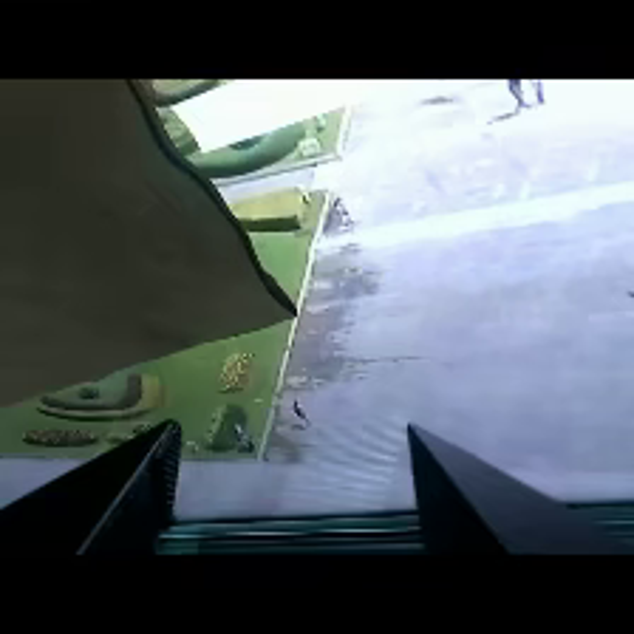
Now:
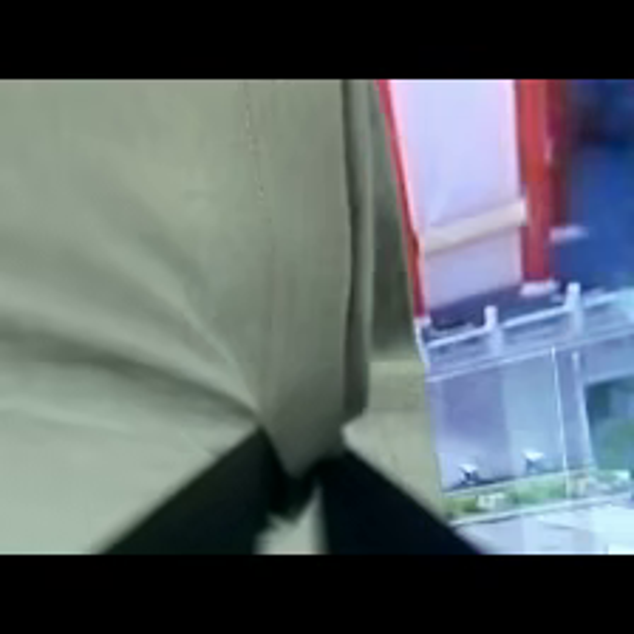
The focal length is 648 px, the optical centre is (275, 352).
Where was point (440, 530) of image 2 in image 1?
on the gripper
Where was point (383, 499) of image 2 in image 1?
on the gripper
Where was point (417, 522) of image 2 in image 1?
on the gripper
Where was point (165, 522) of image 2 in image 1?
on the gripper
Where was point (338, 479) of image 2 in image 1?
on the gripper
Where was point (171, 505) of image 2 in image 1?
on the gripper
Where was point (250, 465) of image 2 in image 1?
on the gripper
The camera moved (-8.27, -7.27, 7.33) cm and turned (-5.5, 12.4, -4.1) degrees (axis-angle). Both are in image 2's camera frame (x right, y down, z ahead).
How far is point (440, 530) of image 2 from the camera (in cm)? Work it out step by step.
Match in image 1: it moves with the camera, so can't triangulate
Depth by eye ≈ 10.5 cm
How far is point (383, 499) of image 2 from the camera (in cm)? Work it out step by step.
Match in image 1: it moves with the camera, so can't triangulate
Depth by eye ≈ 11.7 cm
